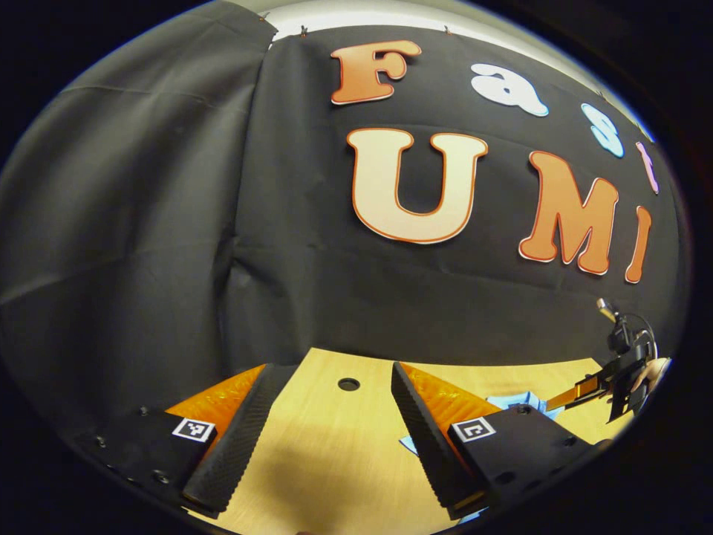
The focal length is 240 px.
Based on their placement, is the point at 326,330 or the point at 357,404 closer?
the point at 357,404

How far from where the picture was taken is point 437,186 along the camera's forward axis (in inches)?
20.29

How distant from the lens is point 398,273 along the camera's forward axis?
0.597 m

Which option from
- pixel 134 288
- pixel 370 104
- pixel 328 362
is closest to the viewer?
pixel 134 288

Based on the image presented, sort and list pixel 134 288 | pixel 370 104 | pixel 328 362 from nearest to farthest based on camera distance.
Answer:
pixel 134 288
pixel 370 104
pixel 328 362

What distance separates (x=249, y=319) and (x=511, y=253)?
27.57 inches

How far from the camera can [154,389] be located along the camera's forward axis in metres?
0.313

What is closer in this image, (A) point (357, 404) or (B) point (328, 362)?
(A) point (357, 404)

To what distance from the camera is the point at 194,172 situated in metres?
0.375

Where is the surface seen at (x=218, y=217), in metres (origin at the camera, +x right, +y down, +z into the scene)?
(-0.299, -0.128, 0.447)

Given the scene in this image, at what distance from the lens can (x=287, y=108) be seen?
50.2cm

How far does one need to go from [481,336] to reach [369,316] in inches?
13.05

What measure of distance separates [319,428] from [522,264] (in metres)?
0.636

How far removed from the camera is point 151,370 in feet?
1.036

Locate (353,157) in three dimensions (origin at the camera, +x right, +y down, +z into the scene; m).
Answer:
(-0.001, -0.323, 0.554)

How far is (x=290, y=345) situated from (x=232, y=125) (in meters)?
0.701

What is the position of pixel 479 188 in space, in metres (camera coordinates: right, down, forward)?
(0.295, -0.212, 0.483)

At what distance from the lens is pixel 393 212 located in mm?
564

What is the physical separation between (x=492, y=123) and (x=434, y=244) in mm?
406

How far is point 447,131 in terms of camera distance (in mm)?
465

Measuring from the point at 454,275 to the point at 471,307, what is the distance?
4.49 inches

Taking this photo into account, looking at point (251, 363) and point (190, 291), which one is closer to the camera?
point (190, 291)

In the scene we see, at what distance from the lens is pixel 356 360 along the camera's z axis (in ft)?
2.170
